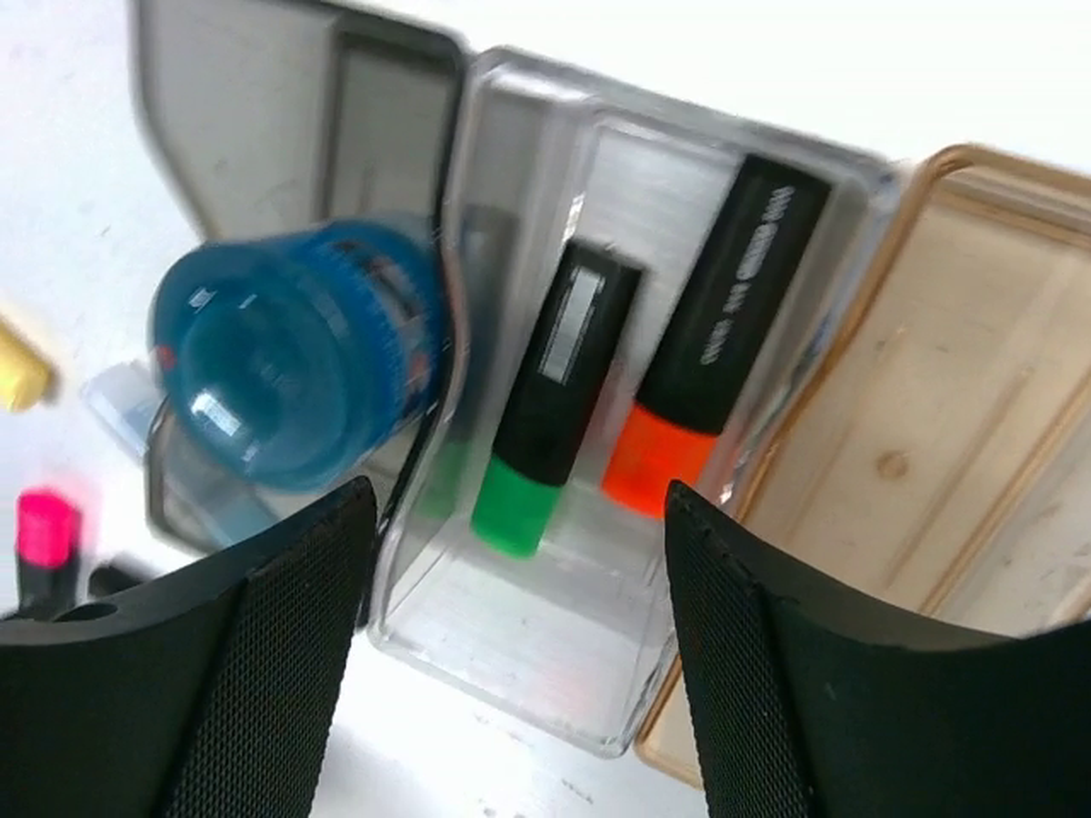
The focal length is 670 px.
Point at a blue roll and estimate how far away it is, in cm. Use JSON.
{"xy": [299, 367], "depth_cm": 15.5}
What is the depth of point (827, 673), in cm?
6.3
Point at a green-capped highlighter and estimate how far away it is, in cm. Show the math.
Pixel: (546, 426)
Edges: (514, 385), (592, 414)
Size in the image = √((592 − 514)² + (414 − 385)²) = 83 px
Real size ≈ 2.6 cm
Distance = focal length × real size / size in the image = 670 × 2.6 / 83 = 21.0 cm
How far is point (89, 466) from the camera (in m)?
0.31
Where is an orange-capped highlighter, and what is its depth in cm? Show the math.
Pixel: (699, 358)
Edges: (635, 510), (791, 167)
Size in the image = √((791 − 635)² + (510 − 167)²) = 377 px
Real size ≈ 10.3 cm
Distance = focal length × real size / size in the image = 670 × 10.3 / 377 = 18.3 cm
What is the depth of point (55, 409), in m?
0.30
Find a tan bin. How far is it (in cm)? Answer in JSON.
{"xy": [921, 392], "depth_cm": 18.1}
